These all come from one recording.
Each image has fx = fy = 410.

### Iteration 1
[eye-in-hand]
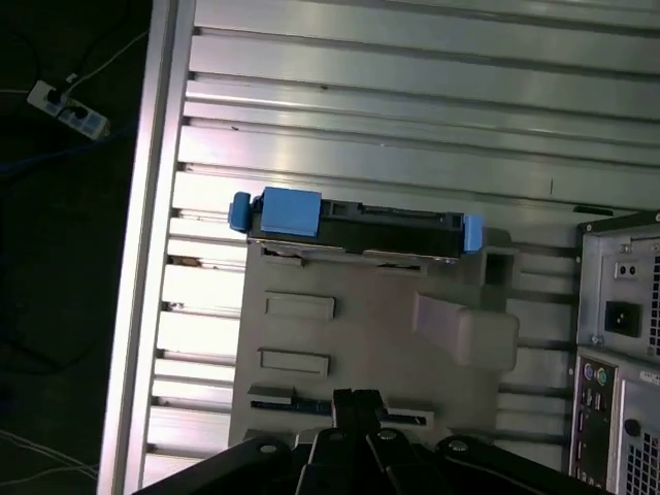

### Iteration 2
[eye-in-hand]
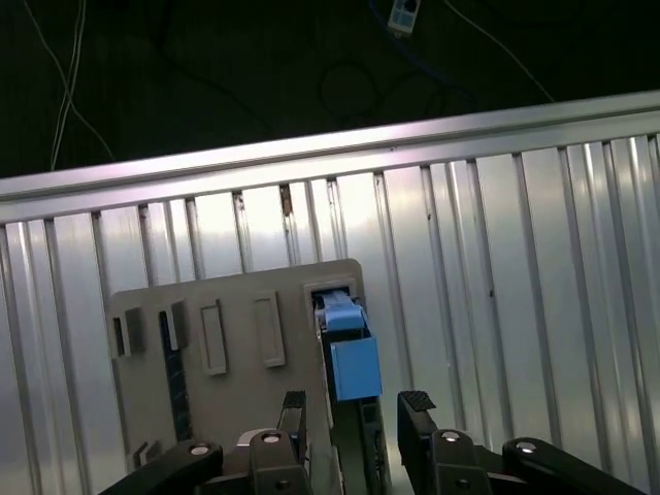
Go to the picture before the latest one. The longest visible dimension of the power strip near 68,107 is 0.248 meters.
